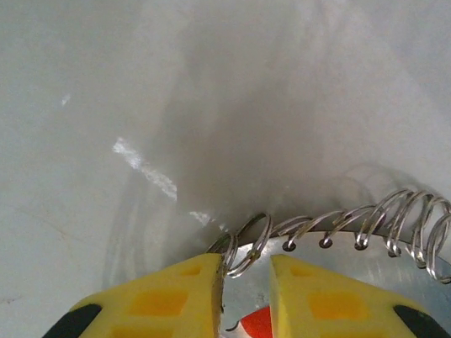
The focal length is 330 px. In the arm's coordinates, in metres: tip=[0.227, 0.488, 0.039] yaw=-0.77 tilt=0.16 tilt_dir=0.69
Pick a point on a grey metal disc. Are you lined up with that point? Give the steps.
Grey metal disc: pixel (370, 266)
Where the gripper would land: (244, 242)
Gap right in the image: about 0.042 m
Gap up in the image: about -0.008 m
Image right, in the arm's axes = (cos(yaw), sin(yaw)) = (cos(-0.77), sin(-0.77)) = (0.718, -0.696)
Image up, in the arm's axes = (-sin(yaw), cos(yaw)) = (0.696, 0.718)
Move = gap right * image right + gap up * image up = 0.042 * (0.718, -0.696) + (-0.008) * (0.696, 0.718) = (0.025, -0.035) m
Goal = tip + move = (0.227, 0.488) + (0.025, -0.035) = (0.252, 0.453) m
Length of the move = sqrt(0.025^2 + (-0.035)^2) = 0.043 m
Lined up (within 0.02 m)? 0.043 >= 0.02, so no
